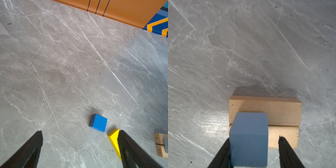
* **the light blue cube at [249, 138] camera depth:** 3.1 inches.
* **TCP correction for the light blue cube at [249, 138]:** 0.2 inches left, 0.7 inches up.
